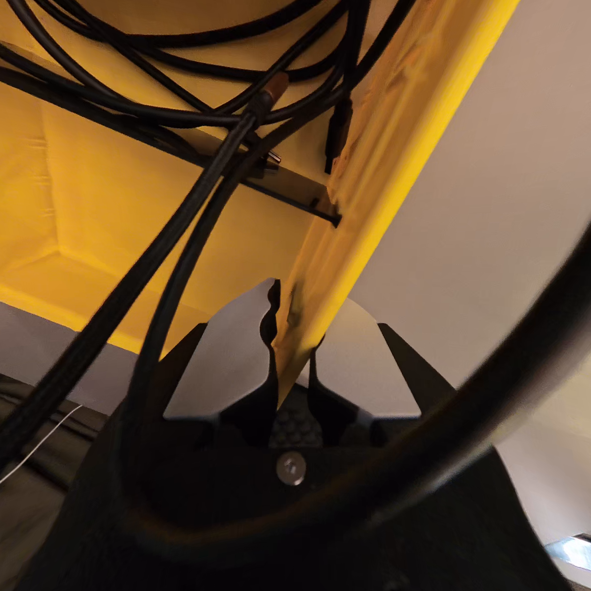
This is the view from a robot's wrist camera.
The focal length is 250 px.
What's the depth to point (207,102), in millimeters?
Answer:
I'd say 142mm.
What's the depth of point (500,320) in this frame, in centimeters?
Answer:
About 18.0cm from the camera.
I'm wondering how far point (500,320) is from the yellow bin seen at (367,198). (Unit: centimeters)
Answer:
About 17.0cm.
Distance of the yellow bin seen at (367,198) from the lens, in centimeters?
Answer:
The depth is 7.8cm.
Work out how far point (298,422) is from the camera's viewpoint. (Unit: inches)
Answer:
Around 9.6in.
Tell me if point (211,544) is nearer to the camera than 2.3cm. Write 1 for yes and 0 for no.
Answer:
0
